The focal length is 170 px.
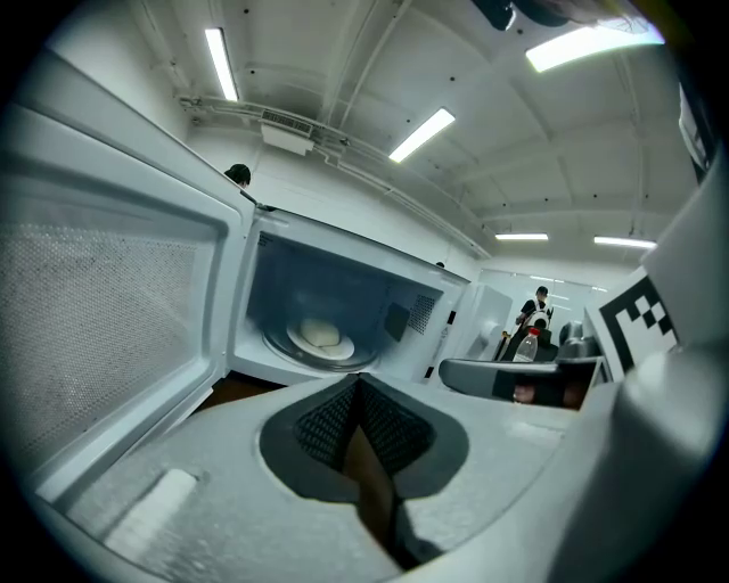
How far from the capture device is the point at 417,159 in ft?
10.023

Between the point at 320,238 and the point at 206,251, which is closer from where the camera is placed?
the point at 206,251

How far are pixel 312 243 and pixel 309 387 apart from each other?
0.560 ft

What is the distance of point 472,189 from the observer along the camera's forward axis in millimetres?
3301

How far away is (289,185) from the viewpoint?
2.938 meters

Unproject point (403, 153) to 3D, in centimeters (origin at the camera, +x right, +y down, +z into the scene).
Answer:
(61.8, -205.5, 214.8)

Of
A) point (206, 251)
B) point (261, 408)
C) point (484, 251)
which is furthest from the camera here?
point (484, 251)

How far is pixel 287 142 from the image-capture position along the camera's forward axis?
2.479 meters

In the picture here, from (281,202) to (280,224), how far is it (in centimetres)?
351.8

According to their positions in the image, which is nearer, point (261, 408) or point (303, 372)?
point (261, 408)

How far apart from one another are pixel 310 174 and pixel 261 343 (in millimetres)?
3762

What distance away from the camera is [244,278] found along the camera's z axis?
0.640ft

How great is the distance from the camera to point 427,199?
355.9 centimetres

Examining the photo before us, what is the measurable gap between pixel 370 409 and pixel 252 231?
0.744 feet

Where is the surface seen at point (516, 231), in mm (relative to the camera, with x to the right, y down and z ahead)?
(4246, -1606, 3681)

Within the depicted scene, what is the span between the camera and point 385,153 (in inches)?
107.68

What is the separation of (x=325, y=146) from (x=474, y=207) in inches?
154.29

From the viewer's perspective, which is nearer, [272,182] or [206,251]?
[206,251]

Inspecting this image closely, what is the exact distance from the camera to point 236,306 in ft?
0.637

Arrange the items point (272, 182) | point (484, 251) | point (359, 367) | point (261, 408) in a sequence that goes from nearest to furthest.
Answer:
1. point (261, 408)
2. point (359, 367)
3. point (272, 182)
4. point (484, 251)

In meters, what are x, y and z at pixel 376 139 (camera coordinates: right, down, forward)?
(0.262, -2.837, 2.628)

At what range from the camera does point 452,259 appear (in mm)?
4401

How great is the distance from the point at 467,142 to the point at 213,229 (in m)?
3.824
